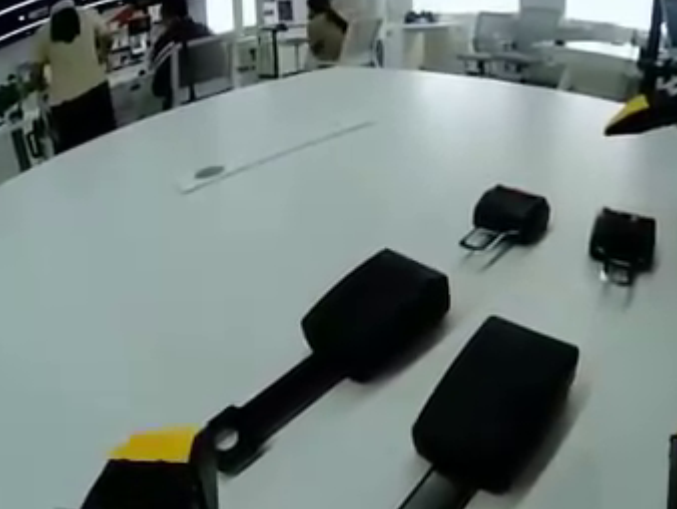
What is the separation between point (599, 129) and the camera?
506mm

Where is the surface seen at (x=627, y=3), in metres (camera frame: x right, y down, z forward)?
(2.677, -2.488, 2.867)

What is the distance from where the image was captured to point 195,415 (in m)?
0.210

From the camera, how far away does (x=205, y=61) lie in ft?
6.049

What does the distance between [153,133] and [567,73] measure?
211.5cm

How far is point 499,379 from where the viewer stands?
164mm

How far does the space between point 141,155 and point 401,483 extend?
644 millimetres

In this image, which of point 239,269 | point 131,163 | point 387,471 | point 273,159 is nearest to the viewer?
point 387,471

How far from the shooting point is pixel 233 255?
34.1cm

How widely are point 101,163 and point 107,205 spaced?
0.230 metres

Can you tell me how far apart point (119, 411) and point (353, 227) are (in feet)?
0.757

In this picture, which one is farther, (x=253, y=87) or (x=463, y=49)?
(x=463, y=49)

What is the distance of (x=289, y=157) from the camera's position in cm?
52.0

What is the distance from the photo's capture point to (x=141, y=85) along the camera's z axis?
1995mm

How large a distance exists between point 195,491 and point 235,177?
0.438 m

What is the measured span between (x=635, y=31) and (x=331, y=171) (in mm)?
4105

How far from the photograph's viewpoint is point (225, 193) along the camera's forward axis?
0.448 meters

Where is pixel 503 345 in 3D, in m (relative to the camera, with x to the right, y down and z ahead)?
(0.073, 0.042, 0.177)

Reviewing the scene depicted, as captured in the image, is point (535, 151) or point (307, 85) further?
point (307, 85)

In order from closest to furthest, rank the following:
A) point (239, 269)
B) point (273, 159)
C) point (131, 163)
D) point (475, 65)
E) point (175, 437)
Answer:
point (175, 437), point (239, 269), point (273, 159), point (131, 163), point (475, 65)

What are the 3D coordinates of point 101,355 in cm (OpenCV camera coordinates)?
(-16.9, 7.0, 25.7)

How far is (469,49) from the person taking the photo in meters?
3.829

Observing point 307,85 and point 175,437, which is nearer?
point 175,437
